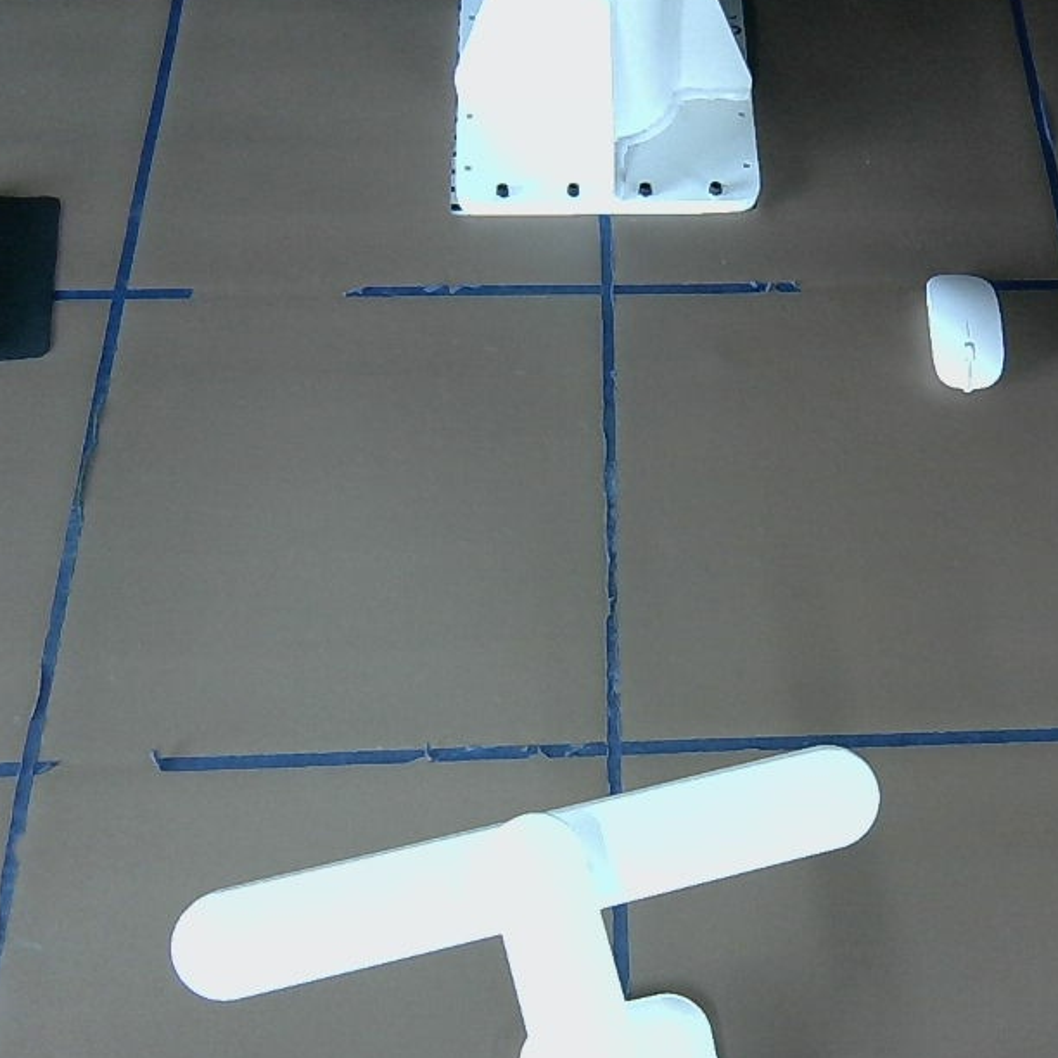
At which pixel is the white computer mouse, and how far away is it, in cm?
(963, 312), 97.4 cm
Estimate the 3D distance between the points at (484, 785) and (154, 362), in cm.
44.6
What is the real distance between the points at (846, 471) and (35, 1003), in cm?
66.7
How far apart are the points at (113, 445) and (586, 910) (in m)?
0.67
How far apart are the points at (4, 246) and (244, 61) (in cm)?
27.1
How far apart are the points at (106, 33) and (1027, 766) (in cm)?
102.7
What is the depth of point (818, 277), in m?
1.01
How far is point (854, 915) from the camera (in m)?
0.80
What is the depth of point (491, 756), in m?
0.83
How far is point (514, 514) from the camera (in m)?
0.91
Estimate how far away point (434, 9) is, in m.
1.12
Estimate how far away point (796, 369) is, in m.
0.97
